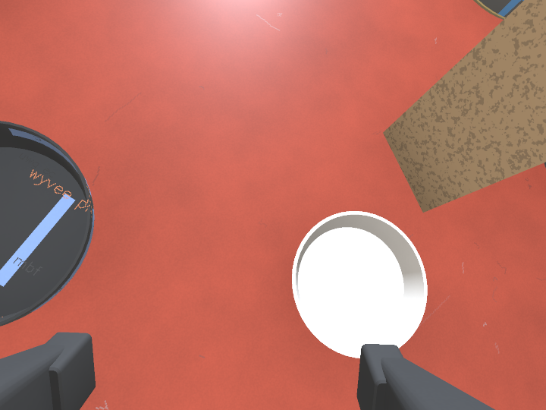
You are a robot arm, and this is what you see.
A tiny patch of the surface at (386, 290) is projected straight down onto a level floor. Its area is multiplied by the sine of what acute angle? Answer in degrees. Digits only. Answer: 90
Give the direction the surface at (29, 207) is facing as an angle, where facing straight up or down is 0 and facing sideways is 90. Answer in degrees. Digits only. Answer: 0
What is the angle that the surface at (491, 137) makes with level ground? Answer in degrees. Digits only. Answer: 90
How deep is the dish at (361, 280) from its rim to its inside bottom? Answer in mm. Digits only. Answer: 11
